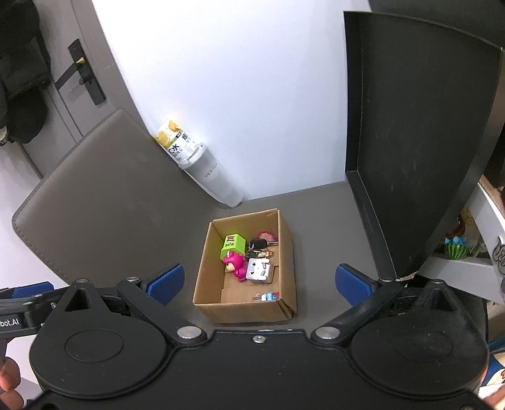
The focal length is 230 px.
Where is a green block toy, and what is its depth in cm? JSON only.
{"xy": [233, 245], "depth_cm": 46.9}
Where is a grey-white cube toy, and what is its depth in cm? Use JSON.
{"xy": [259, 270], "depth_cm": 42.6}
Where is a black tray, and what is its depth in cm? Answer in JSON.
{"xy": [417, 141], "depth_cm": 25.3}
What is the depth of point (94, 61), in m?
0.386
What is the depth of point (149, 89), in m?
0.457
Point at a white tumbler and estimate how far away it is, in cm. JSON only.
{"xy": [202, 166], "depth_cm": 54.1}
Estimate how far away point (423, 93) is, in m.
0.201
